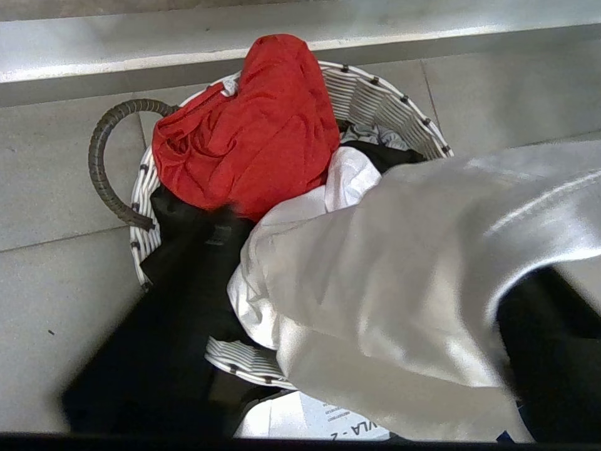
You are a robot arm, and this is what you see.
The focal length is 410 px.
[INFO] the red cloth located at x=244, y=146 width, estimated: 19.1 centimetres
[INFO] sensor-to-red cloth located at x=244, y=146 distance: 40.7 centimetres
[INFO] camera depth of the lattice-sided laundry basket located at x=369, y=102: 50.5 centimetres
